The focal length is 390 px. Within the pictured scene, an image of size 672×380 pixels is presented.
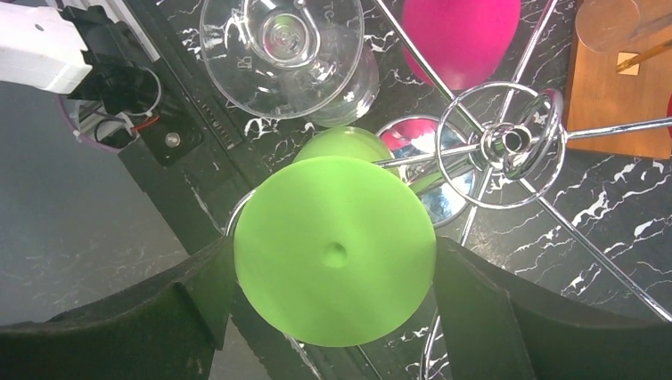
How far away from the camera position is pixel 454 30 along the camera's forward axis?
0.760ft

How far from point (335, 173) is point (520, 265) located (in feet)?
1.395

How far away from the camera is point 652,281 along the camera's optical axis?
1.509 ft

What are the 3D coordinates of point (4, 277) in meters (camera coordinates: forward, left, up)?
(0.540, 0.464, -0.122)

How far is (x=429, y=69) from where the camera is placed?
6.72 inches

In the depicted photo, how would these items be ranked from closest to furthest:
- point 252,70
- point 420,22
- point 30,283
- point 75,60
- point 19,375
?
point 19,375, point 252,70, point 420,22, point 75,60, point 30,283

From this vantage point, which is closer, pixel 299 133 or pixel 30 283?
pixel 299 133

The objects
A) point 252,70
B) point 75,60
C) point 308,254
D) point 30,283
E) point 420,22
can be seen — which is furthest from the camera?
point 30,283

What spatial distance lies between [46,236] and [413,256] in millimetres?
584

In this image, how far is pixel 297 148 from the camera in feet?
1.648

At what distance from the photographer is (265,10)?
0.531 feet

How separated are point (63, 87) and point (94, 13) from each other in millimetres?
92

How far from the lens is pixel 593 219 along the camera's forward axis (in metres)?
0.467

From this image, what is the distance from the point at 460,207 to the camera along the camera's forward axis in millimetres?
465

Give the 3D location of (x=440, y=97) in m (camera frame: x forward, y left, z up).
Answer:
(0.485, -0.132, 0.116)

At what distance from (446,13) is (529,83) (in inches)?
12.03

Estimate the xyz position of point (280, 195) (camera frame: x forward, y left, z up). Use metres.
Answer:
(0.136, 0.019, -0.002)

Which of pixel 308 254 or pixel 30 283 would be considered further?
pixel 30 283

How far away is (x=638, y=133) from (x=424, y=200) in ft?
0.851

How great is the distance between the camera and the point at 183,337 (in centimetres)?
9.3

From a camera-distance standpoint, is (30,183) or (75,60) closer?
(75,60)

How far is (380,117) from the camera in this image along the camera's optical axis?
0.492m

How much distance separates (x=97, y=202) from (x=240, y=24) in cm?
47.1
